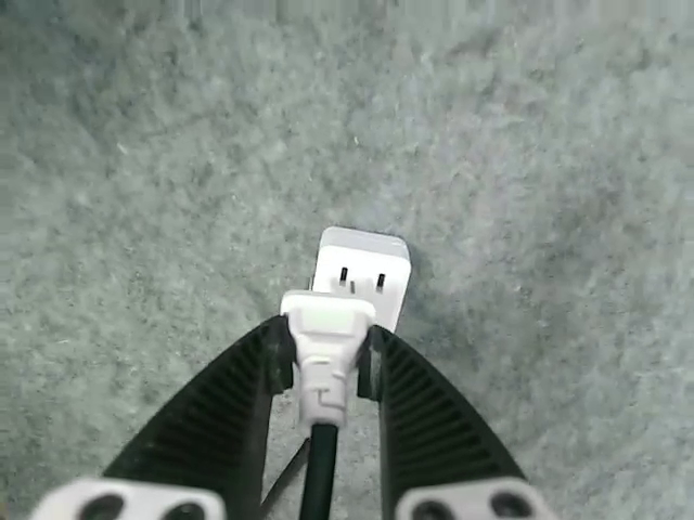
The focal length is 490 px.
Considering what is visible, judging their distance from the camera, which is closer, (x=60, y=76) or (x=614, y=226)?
(x=60, y=76)

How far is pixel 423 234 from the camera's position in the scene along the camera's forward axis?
171mm

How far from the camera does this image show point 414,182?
0.536ft

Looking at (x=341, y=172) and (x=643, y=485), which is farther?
(x=643, y=485)

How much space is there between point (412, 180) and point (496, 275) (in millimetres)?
48

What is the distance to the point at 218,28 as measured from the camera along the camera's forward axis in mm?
143

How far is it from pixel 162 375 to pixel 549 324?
0.151m

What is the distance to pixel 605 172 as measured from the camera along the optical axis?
165 millimetres

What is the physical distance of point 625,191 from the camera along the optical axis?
0.168 metres

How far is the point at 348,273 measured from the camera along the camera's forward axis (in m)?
0.151

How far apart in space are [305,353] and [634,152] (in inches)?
5.01

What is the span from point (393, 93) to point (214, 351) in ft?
0.377

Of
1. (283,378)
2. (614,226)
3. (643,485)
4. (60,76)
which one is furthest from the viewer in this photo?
(643,485)

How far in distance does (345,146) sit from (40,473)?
19.2cm

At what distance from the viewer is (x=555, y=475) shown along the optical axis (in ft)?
0.719

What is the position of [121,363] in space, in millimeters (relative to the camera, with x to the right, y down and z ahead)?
(-91, 40, 189)

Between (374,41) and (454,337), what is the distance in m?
0.109

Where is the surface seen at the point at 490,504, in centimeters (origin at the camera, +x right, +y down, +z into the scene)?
(1.9, 3.5, 7.1)

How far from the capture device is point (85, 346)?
0.185 metres

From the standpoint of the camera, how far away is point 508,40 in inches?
5.80

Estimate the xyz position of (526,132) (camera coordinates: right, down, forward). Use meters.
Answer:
(0.055, -0.041, 0.158)

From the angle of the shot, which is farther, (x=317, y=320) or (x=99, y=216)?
(x=99, y=216)

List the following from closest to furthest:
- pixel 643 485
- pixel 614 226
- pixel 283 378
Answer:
pixel 283 378 < pixel 614 226 < pixel 643 485
